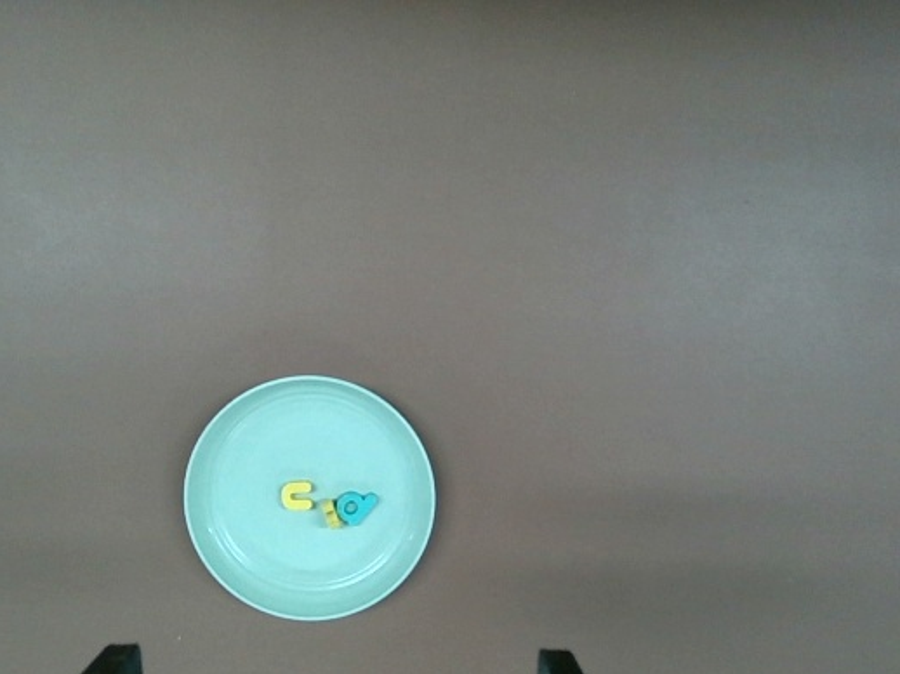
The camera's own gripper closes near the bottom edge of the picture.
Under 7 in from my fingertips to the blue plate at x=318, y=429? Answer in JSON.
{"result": false}
